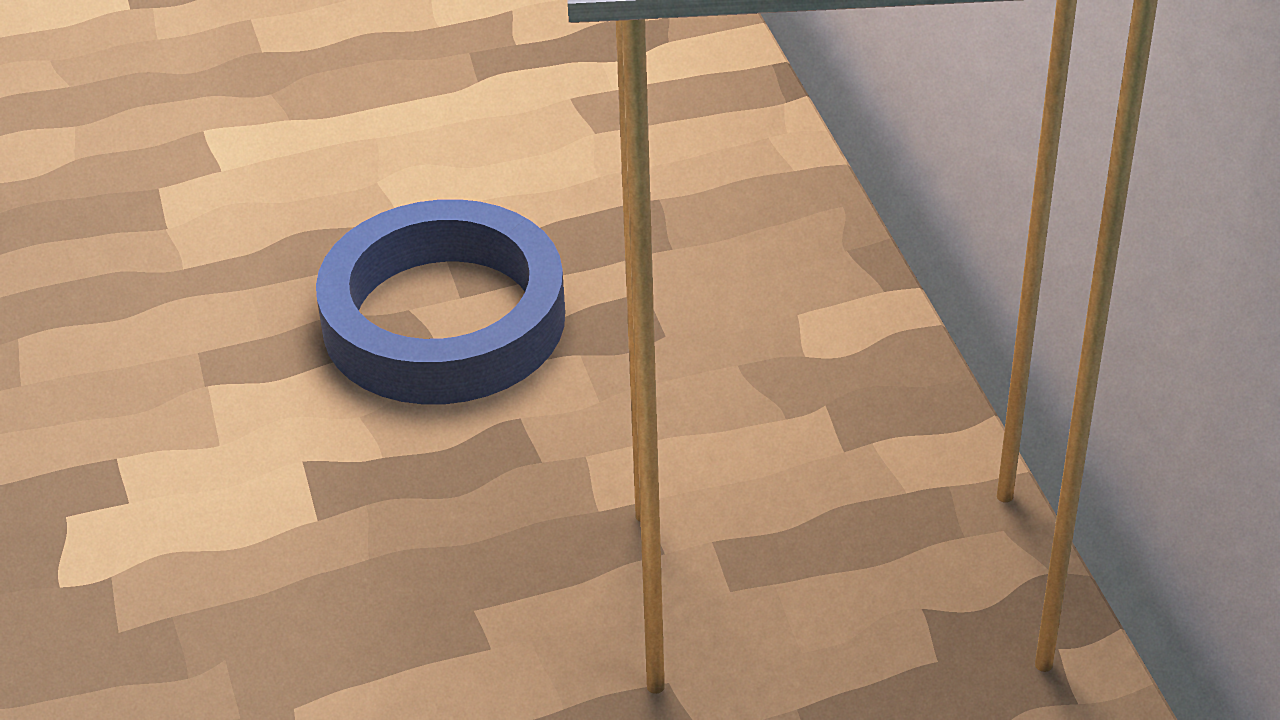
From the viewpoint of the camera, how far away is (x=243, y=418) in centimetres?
92.6

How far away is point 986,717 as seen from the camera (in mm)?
805

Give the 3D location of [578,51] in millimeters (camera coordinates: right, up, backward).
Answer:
(-30, 151, -1106)

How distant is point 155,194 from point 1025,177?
0.399 metres

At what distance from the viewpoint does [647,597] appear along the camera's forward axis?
78.1cm

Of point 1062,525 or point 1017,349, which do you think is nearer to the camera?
point 1062,525

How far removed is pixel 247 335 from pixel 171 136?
15.0 centimetres

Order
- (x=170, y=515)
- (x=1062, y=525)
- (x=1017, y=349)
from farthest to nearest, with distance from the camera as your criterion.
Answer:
1. (x=170, y=515)
2. (x=1017, y=349)
3. (x=1062, y=525)

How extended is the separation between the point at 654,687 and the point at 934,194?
0.988ft

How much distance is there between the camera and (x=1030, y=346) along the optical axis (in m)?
0.824

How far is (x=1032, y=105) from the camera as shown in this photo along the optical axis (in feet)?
2.874

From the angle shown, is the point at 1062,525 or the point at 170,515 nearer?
the point at 1062,525

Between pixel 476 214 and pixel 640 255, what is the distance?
0.316 metres

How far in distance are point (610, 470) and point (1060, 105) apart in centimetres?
24.9

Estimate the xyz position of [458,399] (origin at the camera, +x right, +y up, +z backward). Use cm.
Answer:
(-7.5, -1.6, -92.8)

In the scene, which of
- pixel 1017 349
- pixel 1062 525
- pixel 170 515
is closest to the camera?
pixel 1062 525

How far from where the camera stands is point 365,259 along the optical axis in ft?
3.172

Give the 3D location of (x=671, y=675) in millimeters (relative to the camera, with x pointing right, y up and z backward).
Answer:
(11, -115, -823)

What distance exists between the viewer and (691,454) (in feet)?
2.966

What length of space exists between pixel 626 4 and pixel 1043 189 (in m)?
0.225

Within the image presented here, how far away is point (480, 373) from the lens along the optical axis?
0.922m

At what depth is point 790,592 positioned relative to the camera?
850 mm
